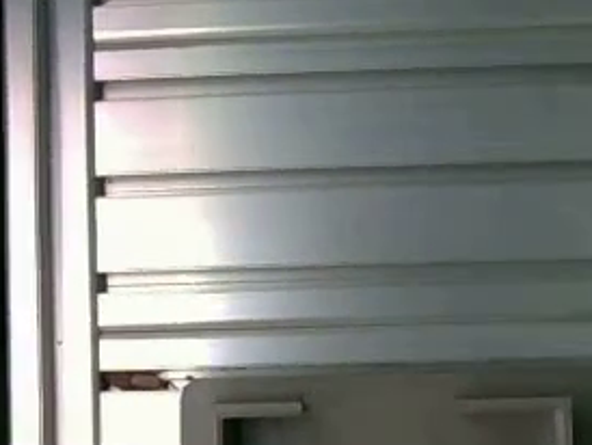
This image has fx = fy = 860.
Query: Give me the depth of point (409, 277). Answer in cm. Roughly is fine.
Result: 35 cm
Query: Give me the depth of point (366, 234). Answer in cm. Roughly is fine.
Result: 35 cm
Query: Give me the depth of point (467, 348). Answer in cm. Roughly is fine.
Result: 34 cm
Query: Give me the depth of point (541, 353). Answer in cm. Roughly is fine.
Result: 34 cm
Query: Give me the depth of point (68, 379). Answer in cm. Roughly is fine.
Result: 34 cm
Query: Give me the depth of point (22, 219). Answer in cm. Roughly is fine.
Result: 35 cm
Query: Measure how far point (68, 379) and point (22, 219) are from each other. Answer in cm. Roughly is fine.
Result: 7 cm
